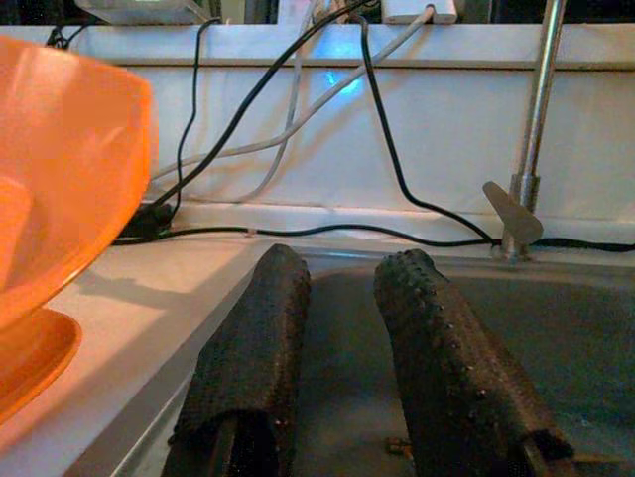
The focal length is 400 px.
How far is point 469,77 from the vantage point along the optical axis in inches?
17.16

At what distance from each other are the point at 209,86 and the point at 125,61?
107mm

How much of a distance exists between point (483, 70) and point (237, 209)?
0.324m

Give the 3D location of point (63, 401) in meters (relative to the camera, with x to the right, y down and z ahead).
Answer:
(-0.121, 0.080, 0.188)

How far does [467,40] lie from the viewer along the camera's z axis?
1.341 ft

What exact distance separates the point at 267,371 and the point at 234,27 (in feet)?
1.504

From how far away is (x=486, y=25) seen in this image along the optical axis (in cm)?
40.4

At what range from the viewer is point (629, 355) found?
1.259ft

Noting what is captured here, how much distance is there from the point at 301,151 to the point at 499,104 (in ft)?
0.750

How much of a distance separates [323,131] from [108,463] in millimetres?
388

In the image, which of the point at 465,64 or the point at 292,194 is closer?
the point at 465,64

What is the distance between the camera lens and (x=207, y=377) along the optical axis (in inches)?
2.45

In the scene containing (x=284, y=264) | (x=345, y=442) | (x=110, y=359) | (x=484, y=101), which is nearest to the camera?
(x=284, y=264)

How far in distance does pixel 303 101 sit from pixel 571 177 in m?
0.322

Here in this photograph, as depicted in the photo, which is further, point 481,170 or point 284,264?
point 481,170

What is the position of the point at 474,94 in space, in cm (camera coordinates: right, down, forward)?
(17.4, -15.4, 43.9)

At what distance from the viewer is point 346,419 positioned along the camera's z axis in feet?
1.281

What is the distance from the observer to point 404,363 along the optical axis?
3.22 inches

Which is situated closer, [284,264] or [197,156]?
[284,264]

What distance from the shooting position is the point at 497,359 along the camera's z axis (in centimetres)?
6.3

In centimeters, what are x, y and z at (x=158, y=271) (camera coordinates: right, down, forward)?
(-14.8, 3.5, 36.9)

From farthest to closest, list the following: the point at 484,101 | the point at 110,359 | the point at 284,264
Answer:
the point at 484,101 > the point at 110,359 > the point at 284,264

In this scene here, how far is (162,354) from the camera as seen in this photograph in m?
0.231
